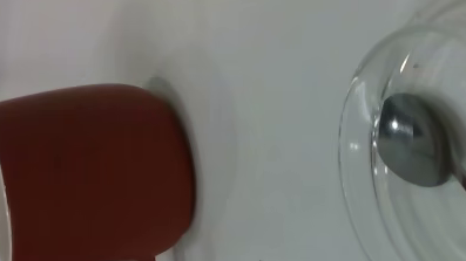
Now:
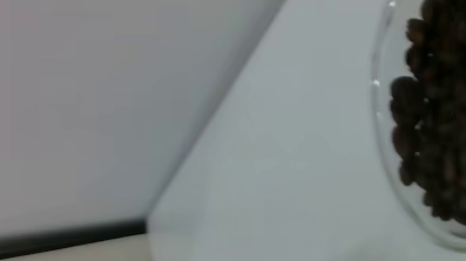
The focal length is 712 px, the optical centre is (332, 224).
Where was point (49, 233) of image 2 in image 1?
out of view
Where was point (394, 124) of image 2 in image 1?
out of view
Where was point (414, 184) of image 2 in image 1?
out of view
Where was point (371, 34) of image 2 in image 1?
out of view
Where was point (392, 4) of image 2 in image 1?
out of view
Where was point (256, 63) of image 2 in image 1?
out of view
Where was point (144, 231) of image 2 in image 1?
out of view
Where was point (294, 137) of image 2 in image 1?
out of view
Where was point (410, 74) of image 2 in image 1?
out of view
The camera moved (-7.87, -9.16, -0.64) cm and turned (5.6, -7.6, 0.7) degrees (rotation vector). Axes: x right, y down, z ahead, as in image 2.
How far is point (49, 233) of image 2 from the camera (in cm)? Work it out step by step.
In image 1: out of view, so can't triangulate
Estimated depth: about 91.9 cm
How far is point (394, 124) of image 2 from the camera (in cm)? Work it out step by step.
In image 1: out of view, so can't triangulate
Estimated depth: about 23.1 cm
